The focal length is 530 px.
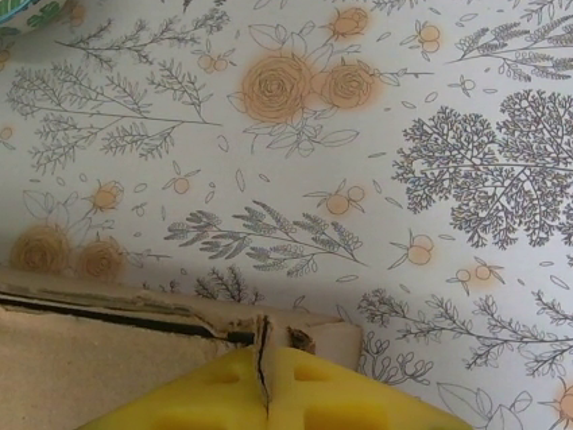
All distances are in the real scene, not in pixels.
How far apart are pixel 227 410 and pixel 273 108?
240 millimetres

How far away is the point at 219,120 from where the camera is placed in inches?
11.90

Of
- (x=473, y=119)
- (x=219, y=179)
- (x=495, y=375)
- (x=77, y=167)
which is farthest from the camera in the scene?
(x=77, y=167)

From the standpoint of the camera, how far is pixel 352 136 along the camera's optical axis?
284 mm

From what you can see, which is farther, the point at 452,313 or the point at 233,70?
the point at 233,70

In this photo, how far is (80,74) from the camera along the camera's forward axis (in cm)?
32.8

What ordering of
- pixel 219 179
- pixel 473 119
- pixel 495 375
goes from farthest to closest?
pixel 219 179 → pixel 473 119 → pixel 495 375

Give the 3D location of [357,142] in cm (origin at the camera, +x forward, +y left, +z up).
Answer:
(28.3, -3.8, 3.9)

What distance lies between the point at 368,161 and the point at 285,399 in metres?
0.217

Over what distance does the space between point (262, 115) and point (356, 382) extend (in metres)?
0.234

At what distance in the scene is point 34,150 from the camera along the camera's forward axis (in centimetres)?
32.4

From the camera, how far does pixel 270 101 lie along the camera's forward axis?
11.73 inches

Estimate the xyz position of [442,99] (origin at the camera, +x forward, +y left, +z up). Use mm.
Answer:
(278, -82, 61)

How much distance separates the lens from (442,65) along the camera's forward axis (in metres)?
0.282

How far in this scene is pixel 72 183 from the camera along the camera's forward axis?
1.030 ft

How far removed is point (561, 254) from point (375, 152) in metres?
0.100

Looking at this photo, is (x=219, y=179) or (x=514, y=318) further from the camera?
(x=219, y=179)

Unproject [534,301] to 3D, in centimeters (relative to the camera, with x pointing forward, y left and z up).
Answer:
(25.2, -11.5, -4.0)

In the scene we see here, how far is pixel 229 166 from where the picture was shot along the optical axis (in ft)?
0.969

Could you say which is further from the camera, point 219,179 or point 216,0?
point 216,0

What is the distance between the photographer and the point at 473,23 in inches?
11.12

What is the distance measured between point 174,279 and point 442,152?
15.8 cm

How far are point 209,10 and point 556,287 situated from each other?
0.245 m
